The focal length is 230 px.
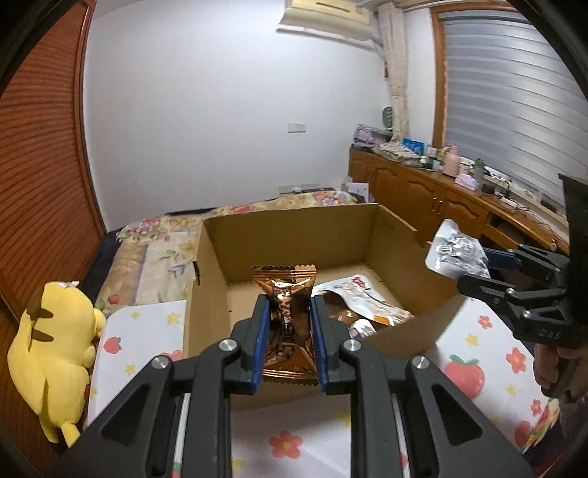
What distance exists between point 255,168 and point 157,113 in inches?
40.78

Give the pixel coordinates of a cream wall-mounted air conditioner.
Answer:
(326, 14)

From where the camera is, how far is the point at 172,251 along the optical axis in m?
0.917

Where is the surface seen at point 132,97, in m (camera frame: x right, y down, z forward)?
(-1.307, -1.197, 1.195)

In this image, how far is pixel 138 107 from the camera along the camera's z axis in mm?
1269

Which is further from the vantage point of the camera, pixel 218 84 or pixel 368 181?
pixel 368 181

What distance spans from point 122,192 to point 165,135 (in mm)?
652

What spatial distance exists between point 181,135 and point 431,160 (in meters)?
2.069

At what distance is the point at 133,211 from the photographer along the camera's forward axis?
5.618 ft

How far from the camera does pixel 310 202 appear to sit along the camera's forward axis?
1.342m

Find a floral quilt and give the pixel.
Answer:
(172, 239)

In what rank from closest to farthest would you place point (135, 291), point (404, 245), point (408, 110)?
point (404, 245) < point (135, 291) < point (408, 110)

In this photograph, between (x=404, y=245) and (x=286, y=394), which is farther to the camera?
(x=404, y=245)

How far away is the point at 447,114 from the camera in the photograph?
4.452ft

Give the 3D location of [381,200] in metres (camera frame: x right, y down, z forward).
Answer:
(0.791, -0.391, 1.867)

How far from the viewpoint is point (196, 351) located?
15.0 centimetres

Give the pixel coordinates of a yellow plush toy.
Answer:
(55,353)

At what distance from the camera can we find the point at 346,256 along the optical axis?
1.377ft

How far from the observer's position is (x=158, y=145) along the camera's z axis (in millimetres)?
1521

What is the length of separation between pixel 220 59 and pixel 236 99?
41.0 cm
